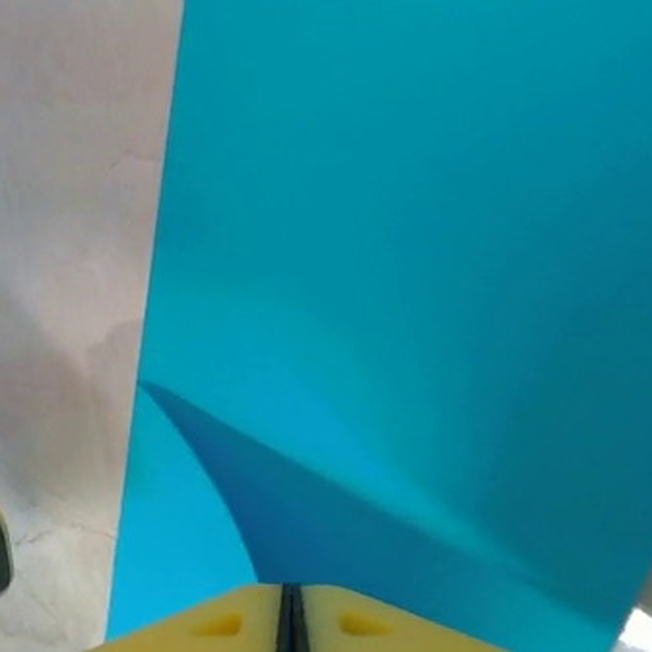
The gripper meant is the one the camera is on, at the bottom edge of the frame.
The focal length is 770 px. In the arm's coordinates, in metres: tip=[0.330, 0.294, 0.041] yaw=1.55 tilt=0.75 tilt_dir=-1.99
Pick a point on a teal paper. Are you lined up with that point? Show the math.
Teal paper: pixel (515, 130)
Spot straight below the gripper: (420, 539)
Error right in the picture ≈ 0.013 m
Error up in the picture ≈ 0.058 m
Picture right, in the arm's axes = (cos(yaw), sin(yaw)) = (cos(1.55), sin(1.55)) = (0.021, 1.000)
Picture up, in the arm's axes = (-sin(yaw), cos(yaw)) = (-1.000, 0.021)
Move = error right × picture right + error up × picture up = 0.013 × (0.021, 1.000) + 0.058 × (-1.000, 0.021) = (-0.058, 0.014) m
Goal = tip + move = (0.330, 0.294) + (-0.058, 0.014) = (0.272, 0.308) m
Distance to move = √((-0.058)² + 0.014²) = 0.060 m
Lined up (within 0.02 m)? 0.060 ≥ 0.02, so no
